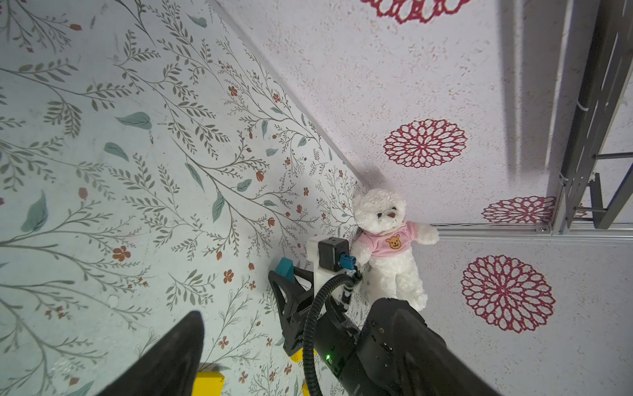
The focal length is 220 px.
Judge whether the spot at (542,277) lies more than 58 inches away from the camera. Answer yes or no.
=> No.
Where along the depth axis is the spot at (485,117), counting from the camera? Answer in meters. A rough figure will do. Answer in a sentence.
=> The distance from the camera to the spot at (485,117) is 0.42 meters.
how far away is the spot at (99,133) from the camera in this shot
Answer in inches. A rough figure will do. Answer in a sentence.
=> In this image, the depth of the spot at (99,133) is roughly 9 inches.
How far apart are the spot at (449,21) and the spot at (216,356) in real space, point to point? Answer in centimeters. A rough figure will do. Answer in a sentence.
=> The vector from the spot at (449,21) to the spot at (216,356) has a length of 53 centimeters.
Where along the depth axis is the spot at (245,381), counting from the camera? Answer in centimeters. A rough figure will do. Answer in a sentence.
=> The distance from the camera to the spot at (245,381) is 31 centimeters.
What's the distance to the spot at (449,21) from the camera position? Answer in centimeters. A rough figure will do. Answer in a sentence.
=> Measured from the camera, the spot at (449,21) is 31 centimeters away.
